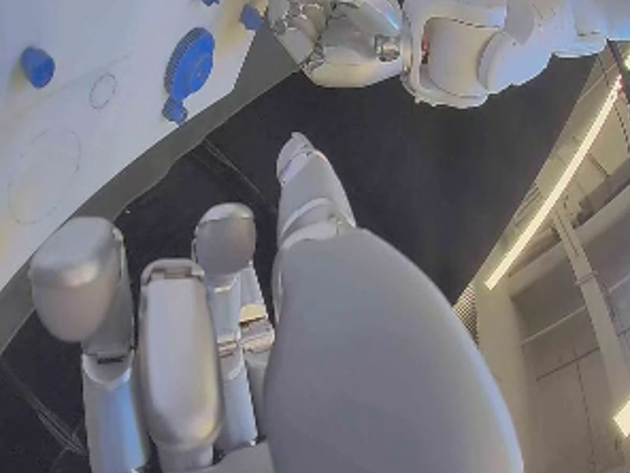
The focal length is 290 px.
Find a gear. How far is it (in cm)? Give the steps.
Location: (190, 69)
Edges: (165, 115), (207, 30)
Apparent span = √((207 − 165)² + (115 − 30)²) = 95 px
Real span ≈ 7.8 cm
Depth = focal length × real span ÷ apparent span = 290 × 7.8 ÷ 95 = 23.8 cm
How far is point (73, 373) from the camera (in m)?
0.522
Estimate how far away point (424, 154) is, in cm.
104.0
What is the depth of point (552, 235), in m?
2.080
